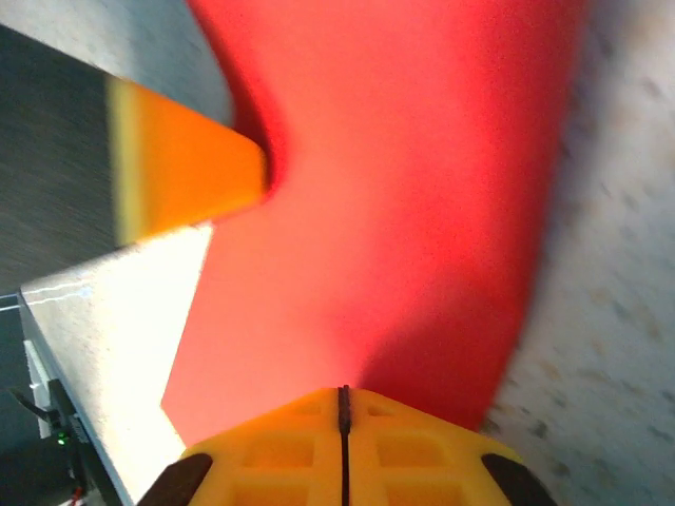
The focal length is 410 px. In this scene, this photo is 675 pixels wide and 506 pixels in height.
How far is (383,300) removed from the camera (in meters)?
0.090

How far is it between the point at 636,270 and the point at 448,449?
0.038m

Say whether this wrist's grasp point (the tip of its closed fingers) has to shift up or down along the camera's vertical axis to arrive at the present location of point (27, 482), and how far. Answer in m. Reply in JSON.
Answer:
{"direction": "down", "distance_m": 0.156}

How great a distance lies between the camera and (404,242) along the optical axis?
0.274ft

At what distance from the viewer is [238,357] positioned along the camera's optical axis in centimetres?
14.1

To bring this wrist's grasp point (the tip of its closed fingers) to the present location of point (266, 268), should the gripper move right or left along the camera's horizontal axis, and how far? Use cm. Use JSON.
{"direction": "left", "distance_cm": 2.3}

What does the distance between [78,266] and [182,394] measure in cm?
12.0

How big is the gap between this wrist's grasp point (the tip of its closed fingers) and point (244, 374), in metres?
0.058

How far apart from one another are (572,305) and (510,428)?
2.7cm

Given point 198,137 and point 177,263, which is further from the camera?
point 177,263

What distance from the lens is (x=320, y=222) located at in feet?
0.332

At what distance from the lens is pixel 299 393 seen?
11.9 cm

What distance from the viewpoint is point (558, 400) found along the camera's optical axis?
6.7 cm

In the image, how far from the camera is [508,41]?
0.208 feet

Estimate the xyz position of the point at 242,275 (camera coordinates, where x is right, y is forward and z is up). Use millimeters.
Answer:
(-31, 131, -6)

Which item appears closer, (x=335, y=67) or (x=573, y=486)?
(x=573, y=486)

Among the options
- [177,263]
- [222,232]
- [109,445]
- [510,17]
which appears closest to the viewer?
[510,17]

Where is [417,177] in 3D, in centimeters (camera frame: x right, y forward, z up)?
(1.5, 8.0, 1.5)

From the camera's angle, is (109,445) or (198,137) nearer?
(198,137)

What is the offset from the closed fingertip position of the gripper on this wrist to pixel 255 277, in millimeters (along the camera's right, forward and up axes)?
(-27, 32, 28)

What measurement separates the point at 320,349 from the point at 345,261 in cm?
2.7

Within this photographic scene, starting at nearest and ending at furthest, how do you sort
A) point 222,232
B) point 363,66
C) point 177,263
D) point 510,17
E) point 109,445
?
point 510,17 < point 363,66 < point 222,232 < point 177,263 < point 109,445

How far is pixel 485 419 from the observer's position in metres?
0.078

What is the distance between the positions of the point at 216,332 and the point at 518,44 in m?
0.128

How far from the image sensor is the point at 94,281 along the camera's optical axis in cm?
26.9

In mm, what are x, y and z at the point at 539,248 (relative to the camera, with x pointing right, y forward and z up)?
(32, 66, 1)
